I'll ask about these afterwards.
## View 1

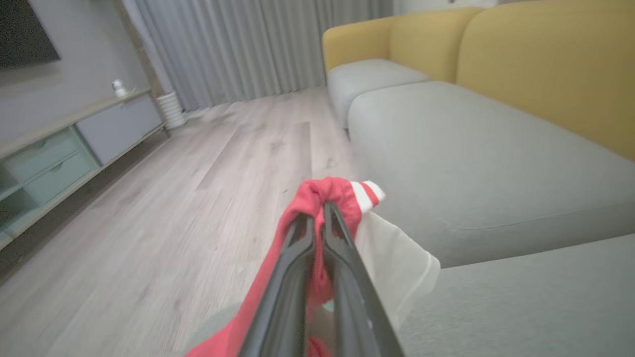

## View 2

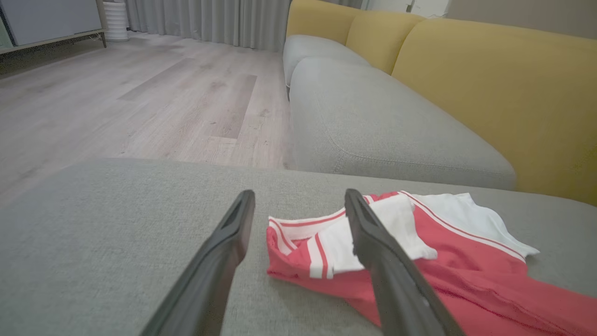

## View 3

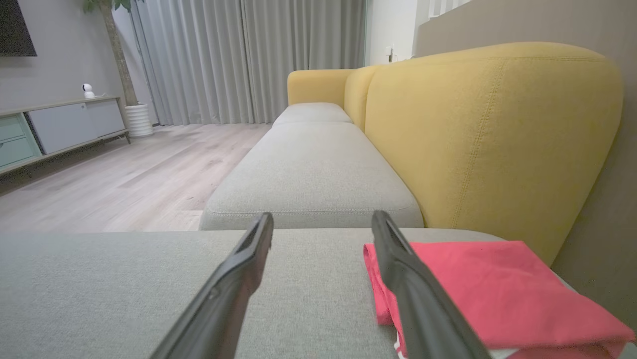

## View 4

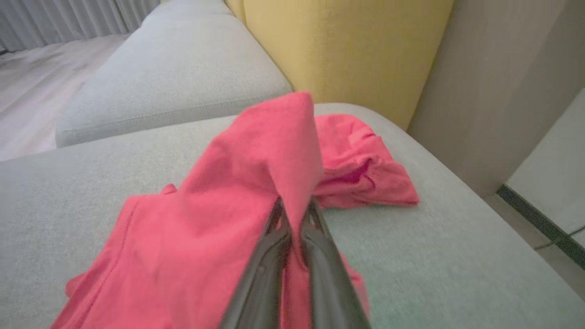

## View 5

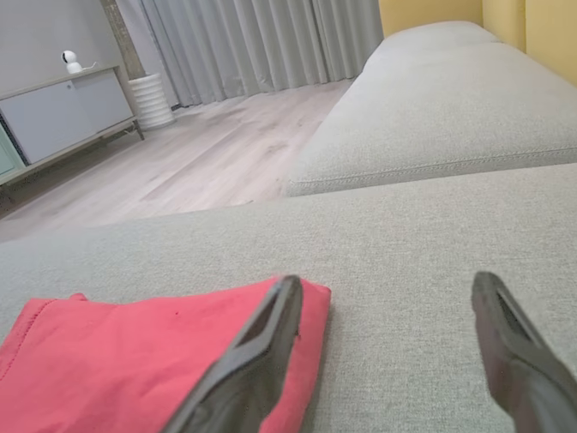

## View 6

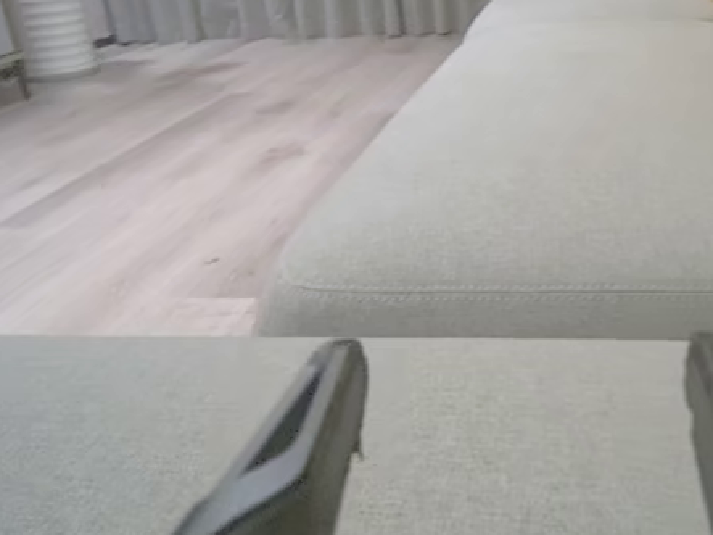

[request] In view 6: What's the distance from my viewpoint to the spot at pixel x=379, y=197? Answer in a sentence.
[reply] Its depth is about 69 centimetres.
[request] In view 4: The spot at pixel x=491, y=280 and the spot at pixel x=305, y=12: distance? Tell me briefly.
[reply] Roughly 52 centimetres in a straight line.
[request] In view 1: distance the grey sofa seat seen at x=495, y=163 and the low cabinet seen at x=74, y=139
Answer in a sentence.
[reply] It comes to 223 centimetres.
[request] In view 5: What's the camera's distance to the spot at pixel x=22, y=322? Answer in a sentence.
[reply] I'd estimate 31 centimetres.
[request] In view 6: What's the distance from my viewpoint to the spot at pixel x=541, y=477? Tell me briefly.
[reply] Maybe 30 centimetres.
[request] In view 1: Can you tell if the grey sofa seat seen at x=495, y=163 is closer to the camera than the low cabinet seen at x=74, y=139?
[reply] yes
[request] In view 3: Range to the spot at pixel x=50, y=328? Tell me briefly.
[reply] 25 centimetres from the camera.
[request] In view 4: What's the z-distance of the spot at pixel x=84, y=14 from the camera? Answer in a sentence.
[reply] It's roughly 252 centimetres from the lens.
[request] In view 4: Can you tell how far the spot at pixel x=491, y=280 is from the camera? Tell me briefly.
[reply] Looks like 18 centimetres.
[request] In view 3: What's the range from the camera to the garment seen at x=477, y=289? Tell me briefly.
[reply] Roughly 23 centimetres from the viewpoint.
